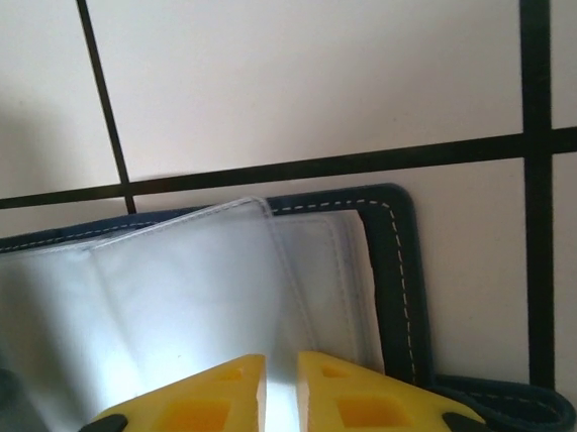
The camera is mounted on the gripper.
A straight line from the surface at 442,286 to the surface at 574,110 would be 3.7 centimetres long.
The surface at 544,27 is at a depth of 6.2 centimetres.
In camera coordinates, the surface at 218,101 has a depth of 9.2 centimetres.
Out of the surface at 164,12 and the surface at 574,110, the one further from the camera is the surface at 164,12.
